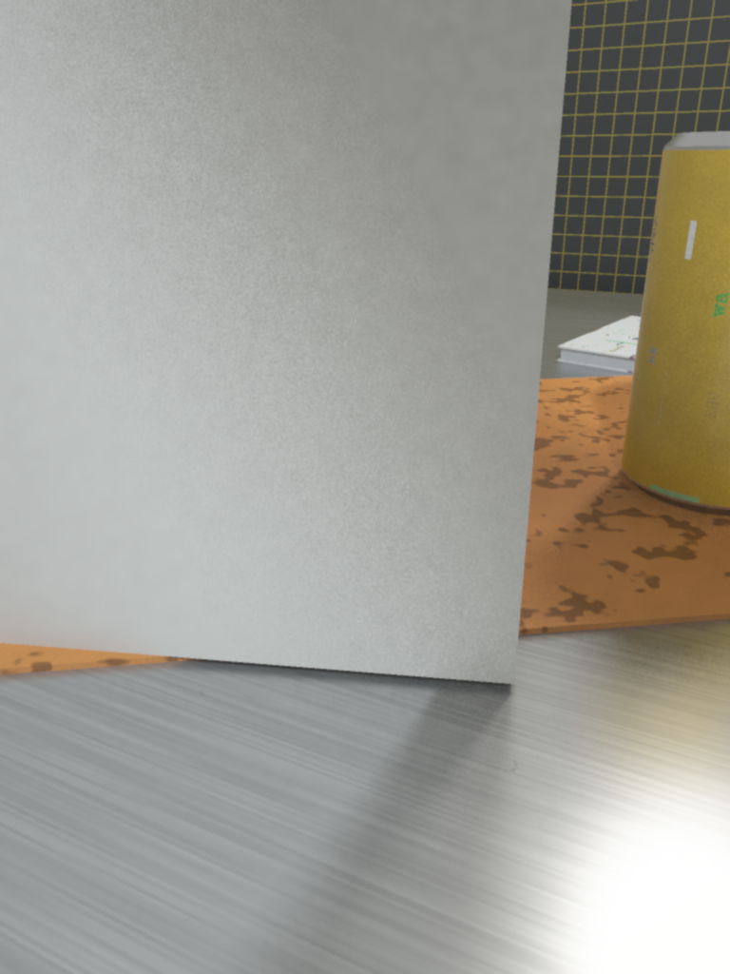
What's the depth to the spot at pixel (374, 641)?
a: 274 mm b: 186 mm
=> b
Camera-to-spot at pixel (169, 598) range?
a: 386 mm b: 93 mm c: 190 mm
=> c
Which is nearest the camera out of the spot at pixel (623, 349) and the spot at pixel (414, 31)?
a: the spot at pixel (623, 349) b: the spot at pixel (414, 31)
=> b
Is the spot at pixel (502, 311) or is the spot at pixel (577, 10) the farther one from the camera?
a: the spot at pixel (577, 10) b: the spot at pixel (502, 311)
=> a
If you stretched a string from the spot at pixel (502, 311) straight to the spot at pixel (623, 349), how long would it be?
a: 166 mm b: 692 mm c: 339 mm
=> c
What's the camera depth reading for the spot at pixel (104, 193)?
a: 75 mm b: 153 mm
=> b
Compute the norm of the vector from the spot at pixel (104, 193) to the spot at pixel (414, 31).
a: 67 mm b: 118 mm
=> a
